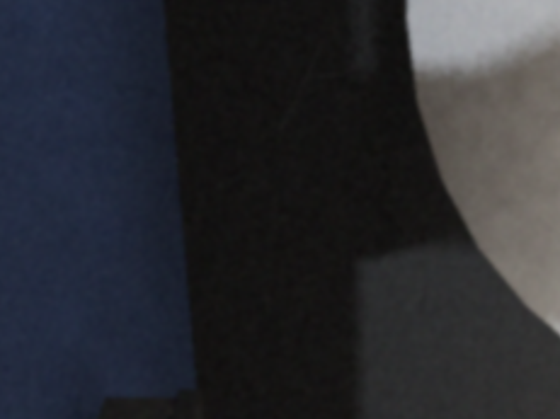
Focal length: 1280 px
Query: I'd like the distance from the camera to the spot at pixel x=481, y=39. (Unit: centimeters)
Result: approximately 13.8 cm
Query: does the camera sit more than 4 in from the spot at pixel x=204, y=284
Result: yes
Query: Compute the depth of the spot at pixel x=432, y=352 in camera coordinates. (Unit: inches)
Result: approximately 7.3 in
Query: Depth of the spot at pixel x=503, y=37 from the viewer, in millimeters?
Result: approximately 138 mm
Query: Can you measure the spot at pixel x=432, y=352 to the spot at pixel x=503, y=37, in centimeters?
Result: approximately 6.2 cm
